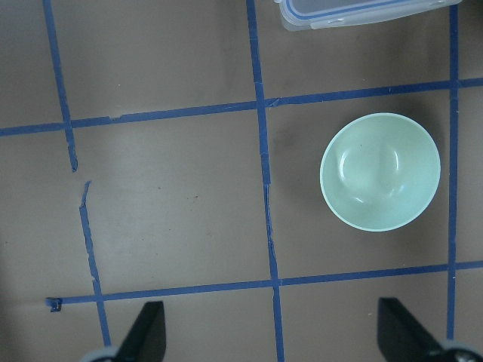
(1) Would lining up on the green bowl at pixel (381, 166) mean heading right?
Solution: Yep
(2) I need the approach-axis distance from the fingertips to the green bowl. (Unit: centimeters) Roughly is fine. Leave out the unit.
Solution: 29
(3) From the camera's perspective on the wrist, up or down to point at the green bowl?
Solution: up
